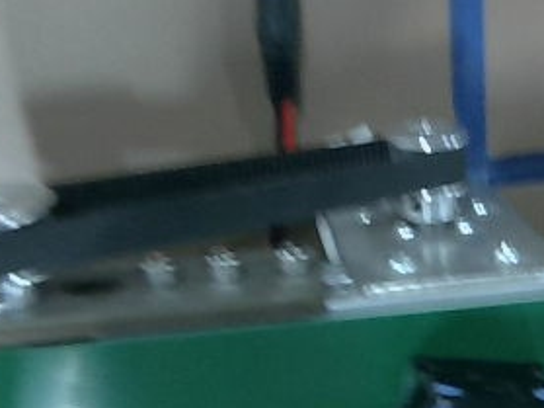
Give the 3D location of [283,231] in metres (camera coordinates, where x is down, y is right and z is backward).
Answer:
(0.006, 0.003, -0.210)

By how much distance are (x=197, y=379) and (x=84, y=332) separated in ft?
0.08

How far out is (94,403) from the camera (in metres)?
0.20

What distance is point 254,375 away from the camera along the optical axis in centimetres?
19.7

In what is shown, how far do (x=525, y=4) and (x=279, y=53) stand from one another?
71 millimetres

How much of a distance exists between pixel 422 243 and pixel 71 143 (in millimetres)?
100

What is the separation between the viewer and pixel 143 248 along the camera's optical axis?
0.20 m

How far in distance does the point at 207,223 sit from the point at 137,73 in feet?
0.21

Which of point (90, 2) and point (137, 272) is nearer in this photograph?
point (137, 272)

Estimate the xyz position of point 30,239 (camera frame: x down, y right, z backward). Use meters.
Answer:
(0.007, -0.047, -0.186)

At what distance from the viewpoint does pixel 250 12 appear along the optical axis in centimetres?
24.3

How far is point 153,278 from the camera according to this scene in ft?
0.65

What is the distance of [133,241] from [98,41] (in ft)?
0.24

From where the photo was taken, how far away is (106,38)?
0.797 feet

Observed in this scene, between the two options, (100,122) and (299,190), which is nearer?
(299,190)

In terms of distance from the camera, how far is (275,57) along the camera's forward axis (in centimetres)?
24.1

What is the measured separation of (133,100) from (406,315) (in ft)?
0.33

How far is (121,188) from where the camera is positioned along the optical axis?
8.03 inches

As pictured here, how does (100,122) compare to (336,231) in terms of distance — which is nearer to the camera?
(336,231)

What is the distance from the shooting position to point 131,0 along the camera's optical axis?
240mm

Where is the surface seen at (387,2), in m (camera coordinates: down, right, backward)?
(-0.055, 0.031, -0.244)
